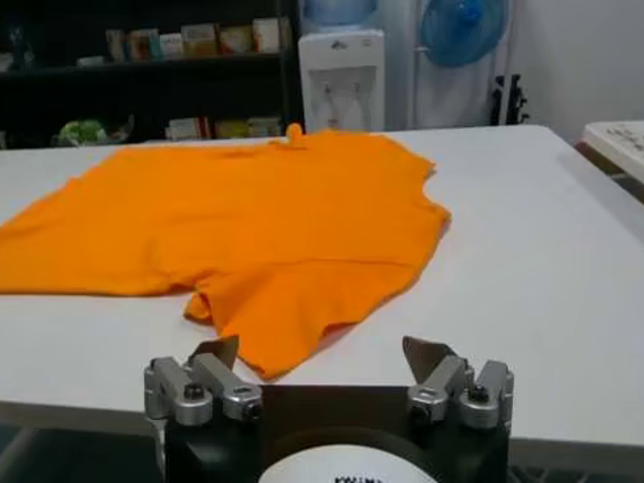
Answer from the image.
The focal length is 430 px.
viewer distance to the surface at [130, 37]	1819 millimetres
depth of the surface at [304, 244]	434 millimetres
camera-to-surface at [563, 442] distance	237 millimetres
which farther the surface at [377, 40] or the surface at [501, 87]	The surface at [501, 87]
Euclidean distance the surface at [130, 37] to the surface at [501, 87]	1561 millimetres
